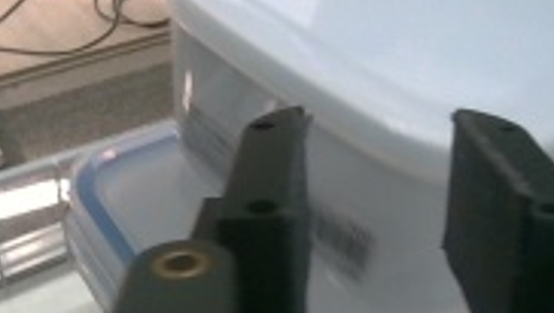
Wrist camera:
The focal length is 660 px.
Compared with point 470,235, is point 217,53 farther from the camera?
Yes
Distance, point 25,110 to point 424,250? Give it in centimeters. Roughly is fine.
159 centimeters
Measure point 470,235 to point 415,150, straight line. Give it in centimeters. Roughly is fine.
5 centimeters
